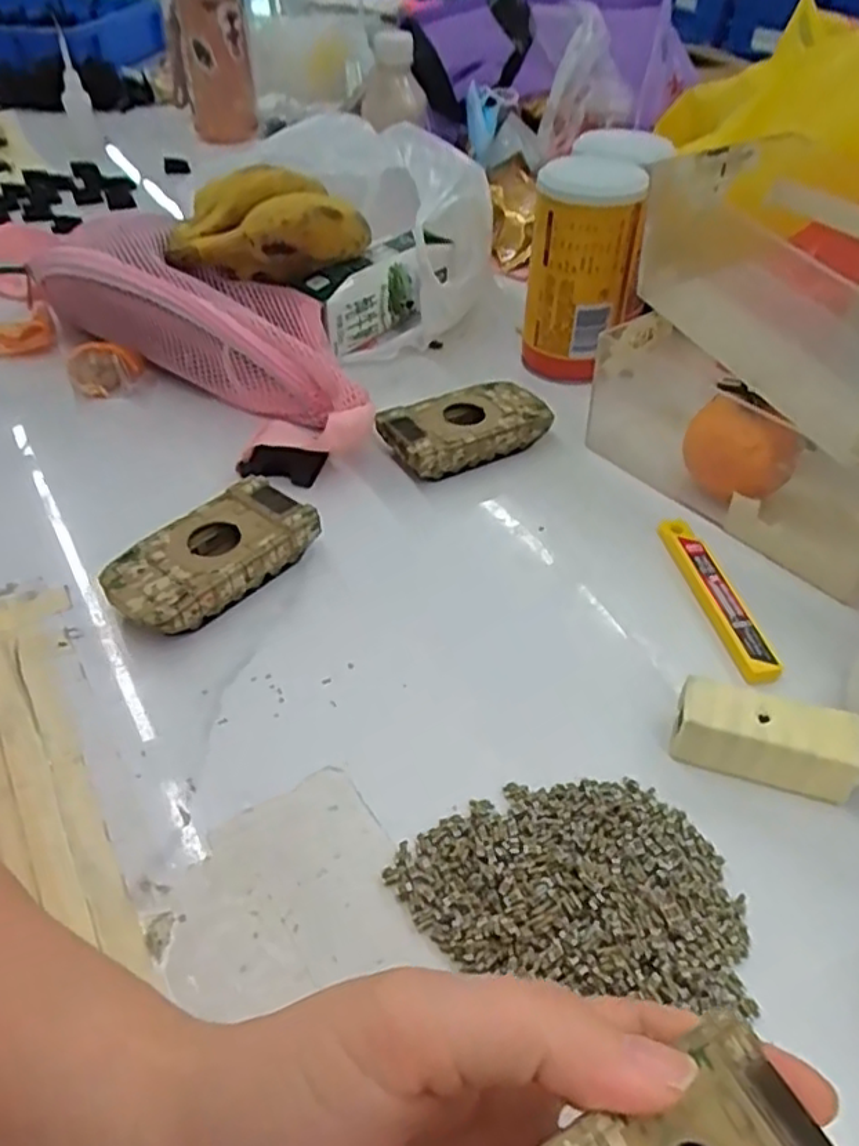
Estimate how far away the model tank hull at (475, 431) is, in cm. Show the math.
Endpoints: (391, 452), (549, 407)
Physical span ≈ 9.6 cm
Span in pixels = √((549 − 391)² + (452 − 407)²) = 164 px
Focal length ≈ 780 px
Depth = focal length × physical span ÷ span in pixels = 780 × 9.6 ÷ 164 = 45.7 cm
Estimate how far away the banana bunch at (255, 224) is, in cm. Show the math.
Endpoints: (193, 207), (371, 242)
Physical span ≈ 11.5 cm
Span in pixels = √((371 − 193)² + (242 − 207)²) = 181 px
Depth = focal length × physical span ÷ span in pixels = 780 × 11.5 ÷ 181 = 49.6 cm
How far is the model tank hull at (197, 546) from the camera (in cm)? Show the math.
Endpoints: (128, 622), (307, 503)
Physical span ≈ 10.2 cm
Span in pixels = √((307 − 128)² + (622 − 503)²) = 215 px
Depth = focal length × physical span ÷ span in pixels = 780 × 10.2 ÷ 215 = 37.0 cm
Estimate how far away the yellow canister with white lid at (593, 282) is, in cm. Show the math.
Endpoints: (596, 156), (572, 383)
Physical span ≈ 14.4 cm
Span in pixels = √((596 − 572)² + (383 − 156)²) = 228 px
Depth = focal length × physical span ÷ span in pixels = 780 × 14.4 ÷ 228 = 49.3 cm
